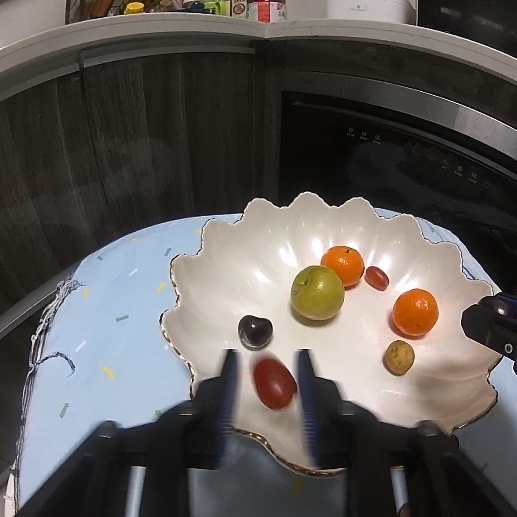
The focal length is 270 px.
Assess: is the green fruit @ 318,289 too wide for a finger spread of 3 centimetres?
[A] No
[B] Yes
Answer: [B]
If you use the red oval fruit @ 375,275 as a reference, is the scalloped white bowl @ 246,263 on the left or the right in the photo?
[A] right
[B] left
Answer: [B]
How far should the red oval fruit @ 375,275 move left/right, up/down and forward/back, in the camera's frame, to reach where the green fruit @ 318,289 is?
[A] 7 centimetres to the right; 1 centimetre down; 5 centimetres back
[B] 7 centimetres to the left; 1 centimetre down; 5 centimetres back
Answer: [B]
